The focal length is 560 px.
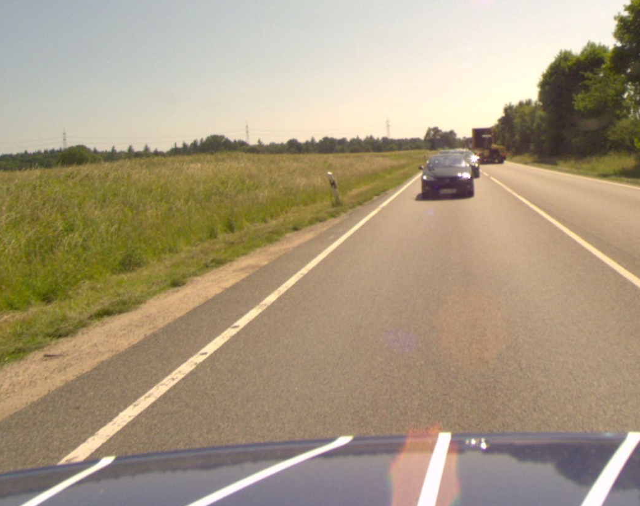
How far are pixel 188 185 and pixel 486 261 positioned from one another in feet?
37.2

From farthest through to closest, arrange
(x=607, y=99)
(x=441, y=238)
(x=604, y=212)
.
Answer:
(x=607, y=99), (x=604, y=212), (x=441, y=238)

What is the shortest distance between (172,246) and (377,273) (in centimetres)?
499

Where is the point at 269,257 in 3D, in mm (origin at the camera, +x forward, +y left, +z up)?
(10341, 742, -37)

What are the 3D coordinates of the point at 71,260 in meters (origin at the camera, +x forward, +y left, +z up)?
(9.95, 3.66, -0.01)

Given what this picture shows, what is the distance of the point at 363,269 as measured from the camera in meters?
8.20

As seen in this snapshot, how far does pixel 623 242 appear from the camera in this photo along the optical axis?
27.9 ft

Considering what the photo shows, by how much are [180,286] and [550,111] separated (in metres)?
52.0

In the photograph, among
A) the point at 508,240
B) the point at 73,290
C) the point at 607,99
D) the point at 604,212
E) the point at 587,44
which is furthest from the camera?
the point at 587,44

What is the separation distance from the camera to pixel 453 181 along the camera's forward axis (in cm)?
1713

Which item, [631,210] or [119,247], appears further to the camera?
[631,210]

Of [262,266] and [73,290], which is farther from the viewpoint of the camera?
[262,266]

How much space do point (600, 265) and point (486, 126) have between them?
57.9 meters

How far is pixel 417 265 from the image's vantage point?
320 inches

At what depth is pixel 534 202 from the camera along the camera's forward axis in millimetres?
14874

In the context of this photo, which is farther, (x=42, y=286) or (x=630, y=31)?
(x=630, y=31)

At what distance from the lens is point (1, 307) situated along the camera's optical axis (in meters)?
7.92

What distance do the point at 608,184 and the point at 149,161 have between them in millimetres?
30555

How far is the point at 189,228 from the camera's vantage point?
1234 centimetres

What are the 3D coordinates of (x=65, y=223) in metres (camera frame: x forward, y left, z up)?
(10.90, 4.15, 0.60)

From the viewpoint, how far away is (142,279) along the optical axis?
31.9ft

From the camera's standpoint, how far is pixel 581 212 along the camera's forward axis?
488 inches

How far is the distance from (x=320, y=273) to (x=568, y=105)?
142ft
